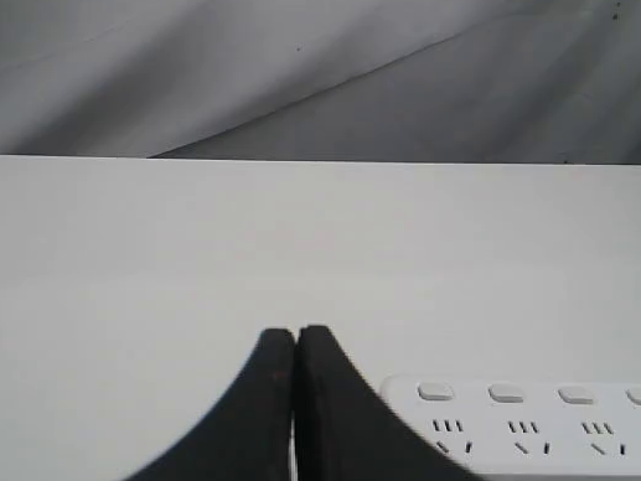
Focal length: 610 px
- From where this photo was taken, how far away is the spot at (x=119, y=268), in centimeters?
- 48.6 centimeters
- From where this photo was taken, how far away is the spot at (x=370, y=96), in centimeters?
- 92.5 centimeters
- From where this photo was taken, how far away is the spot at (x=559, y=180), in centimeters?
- 72.6 centimeters
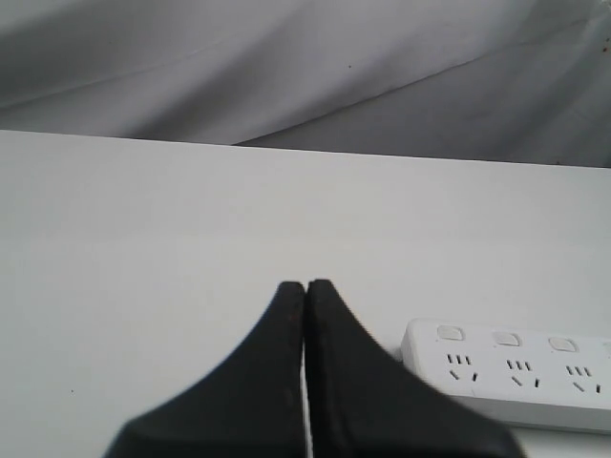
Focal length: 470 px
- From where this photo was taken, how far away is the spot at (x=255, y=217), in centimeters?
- 52.7 centimeters
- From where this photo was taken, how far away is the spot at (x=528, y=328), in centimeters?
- 40.5 centimeters
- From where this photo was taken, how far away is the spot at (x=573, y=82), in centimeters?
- 95.0 centimeters
